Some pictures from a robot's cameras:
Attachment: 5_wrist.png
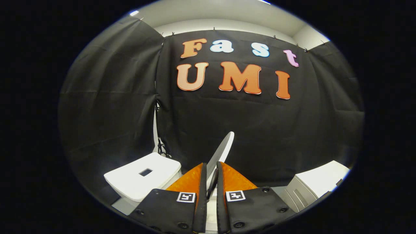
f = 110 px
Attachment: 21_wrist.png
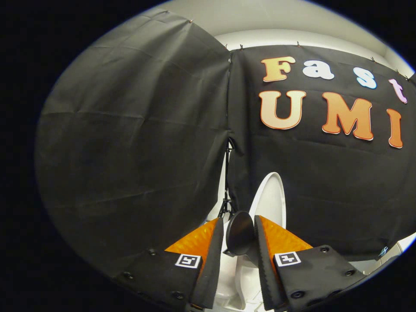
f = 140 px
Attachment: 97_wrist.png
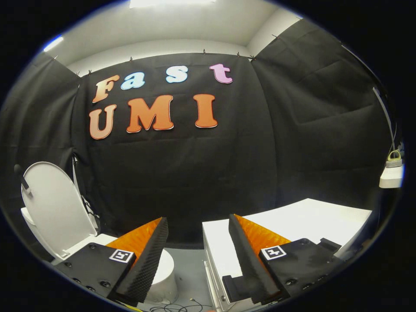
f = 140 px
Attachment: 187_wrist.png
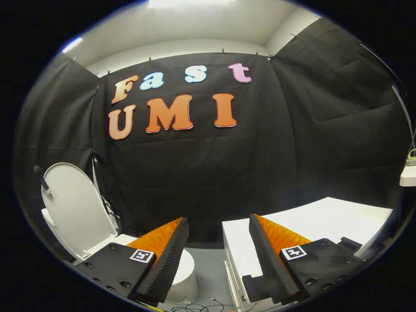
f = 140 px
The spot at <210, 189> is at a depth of 1.149 m.
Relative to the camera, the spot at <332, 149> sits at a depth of 0.714 m.
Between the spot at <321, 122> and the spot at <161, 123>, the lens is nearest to the spot at <321, 122>.
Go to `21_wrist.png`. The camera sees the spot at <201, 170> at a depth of 0.969 m.
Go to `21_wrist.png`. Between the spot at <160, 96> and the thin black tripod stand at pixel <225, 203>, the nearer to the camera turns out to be the spot at <160, 96>.
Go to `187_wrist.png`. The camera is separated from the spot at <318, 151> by 0.832 m.
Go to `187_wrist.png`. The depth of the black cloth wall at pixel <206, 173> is 1.144 m.
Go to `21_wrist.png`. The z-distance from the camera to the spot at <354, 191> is 0.544 m.
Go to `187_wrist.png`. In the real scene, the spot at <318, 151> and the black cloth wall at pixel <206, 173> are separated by 0.929 m, point to point.
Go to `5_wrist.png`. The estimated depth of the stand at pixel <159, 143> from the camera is 1.232 m.
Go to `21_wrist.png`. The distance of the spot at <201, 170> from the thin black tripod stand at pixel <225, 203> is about 0.519 m.
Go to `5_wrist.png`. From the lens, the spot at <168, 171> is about 0.413 m away.
